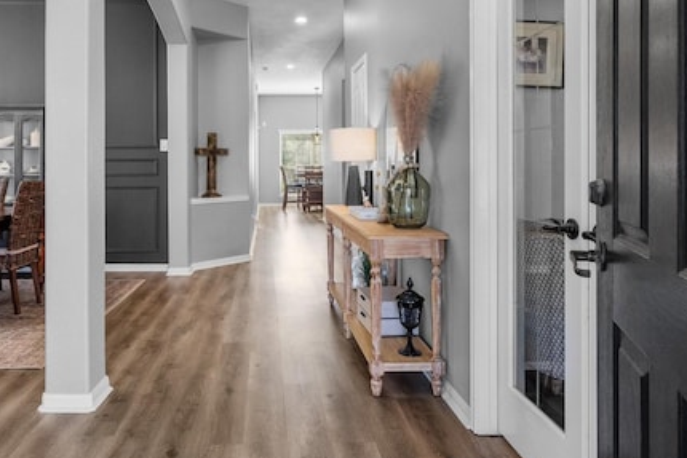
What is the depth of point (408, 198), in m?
2.789
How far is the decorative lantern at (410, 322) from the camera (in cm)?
276.8
